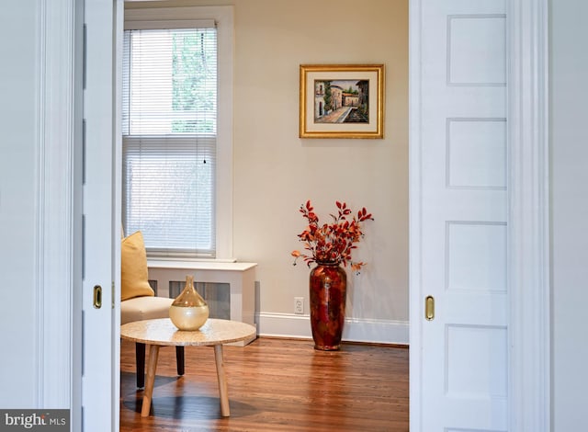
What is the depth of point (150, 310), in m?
4.684
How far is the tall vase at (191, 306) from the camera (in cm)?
398.0
